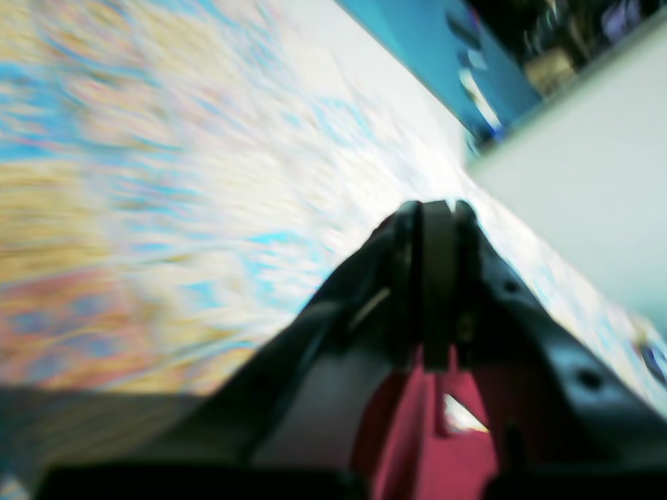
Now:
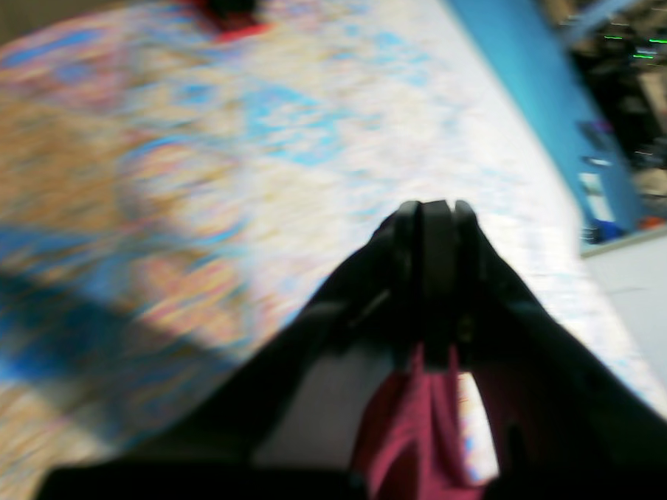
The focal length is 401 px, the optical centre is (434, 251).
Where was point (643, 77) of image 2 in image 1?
out of view
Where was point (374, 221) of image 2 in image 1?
[158, 205]
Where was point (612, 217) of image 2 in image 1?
[501, 118]
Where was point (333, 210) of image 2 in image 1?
[83, 209]
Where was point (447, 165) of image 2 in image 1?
[263, 109]
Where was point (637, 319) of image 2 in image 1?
[543, 217]
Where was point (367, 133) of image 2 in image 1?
[118, 95]
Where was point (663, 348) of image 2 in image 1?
[576, 237]
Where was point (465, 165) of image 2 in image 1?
[291, 103]
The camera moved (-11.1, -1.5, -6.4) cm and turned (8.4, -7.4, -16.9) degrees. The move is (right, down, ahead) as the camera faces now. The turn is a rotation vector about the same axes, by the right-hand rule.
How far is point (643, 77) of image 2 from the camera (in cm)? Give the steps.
Same point in image 1: out of view, so can't triangulate
Estimated depth: about 296.4 cm
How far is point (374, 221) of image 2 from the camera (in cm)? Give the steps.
Same point in image 1: (158, 205)
Lens distortion: small
Corrected for the turn = (158, 205) rotated by (-8.4, 7.4, 16.9) degrees = (246, 200)
Parallax in x = 246 - 374 = -128 px
Pixels from centre = 246 - 434 = -188 px
Depth = (focal length * move right - pixels from centre * move ahead) / parallax = (401 * (-11.1) - (-188) * (-6.4)) / (-128) = (-4451.1 - 1203.2) / (-128) = -5654.3 / (-128) = 44.2 cm
